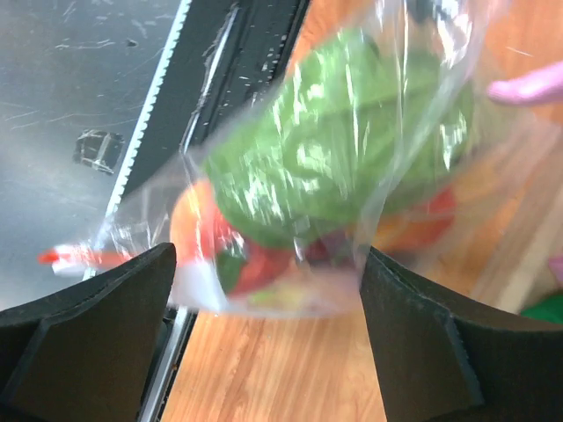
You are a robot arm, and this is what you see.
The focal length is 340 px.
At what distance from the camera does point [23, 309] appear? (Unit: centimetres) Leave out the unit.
7.9
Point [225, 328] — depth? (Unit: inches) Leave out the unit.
14.0
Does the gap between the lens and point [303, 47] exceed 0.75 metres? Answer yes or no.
No.
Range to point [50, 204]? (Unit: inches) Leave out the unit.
15.6
